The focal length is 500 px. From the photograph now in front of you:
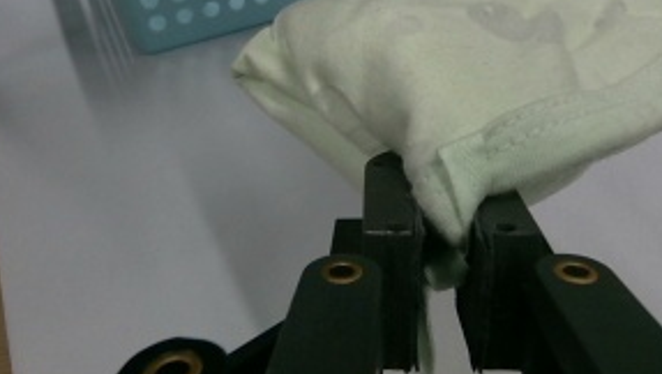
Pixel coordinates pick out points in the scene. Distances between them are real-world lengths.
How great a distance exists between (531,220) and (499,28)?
0.043m

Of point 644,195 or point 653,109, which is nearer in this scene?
point 653,109

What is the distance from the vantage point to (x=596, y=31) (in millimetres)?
97

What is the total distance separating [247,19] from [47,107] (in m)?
0.117

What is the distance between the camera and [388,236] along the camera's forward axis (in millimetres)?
78

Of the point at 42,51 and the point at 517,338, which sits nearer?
the point at 517,338

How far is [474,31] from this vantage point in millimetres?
98

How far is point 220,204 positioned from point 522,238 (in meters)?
0.183

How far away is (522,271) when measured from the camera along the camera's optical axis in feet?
0.248

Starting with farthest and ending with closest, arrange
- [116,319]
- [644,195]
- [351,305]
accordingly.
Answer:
[644,195] > [116,319] > [351,305]

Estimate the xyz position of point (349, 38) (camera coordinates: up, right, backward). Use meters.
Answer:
(0.031, 0.004, -0.103)

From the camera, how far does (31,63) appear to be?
29.5 cm

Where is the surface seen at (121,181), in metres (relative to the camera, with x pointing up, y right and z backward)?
(0.003, -0.098, -0.249)

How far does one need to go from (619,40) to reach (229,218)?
0.181 m

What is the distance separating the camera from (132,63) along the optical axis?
0.967 feet

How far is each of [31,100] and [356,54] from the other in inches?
9.50

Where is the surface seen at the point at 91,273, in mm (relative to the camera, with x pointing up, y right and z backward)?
(-36, -99, -223)

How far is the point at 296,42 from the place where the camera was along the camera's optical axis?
113 millimetres

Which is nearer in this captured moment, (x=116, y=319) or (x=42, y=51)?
(x=116, y=319)

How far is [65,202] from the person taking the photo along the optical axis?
0.799 feet

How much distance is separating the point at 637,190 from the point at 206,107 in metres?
0.228

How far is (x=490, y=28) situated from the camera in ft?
0.321

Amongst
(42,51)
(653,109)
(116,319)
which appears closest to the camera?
(653,109)
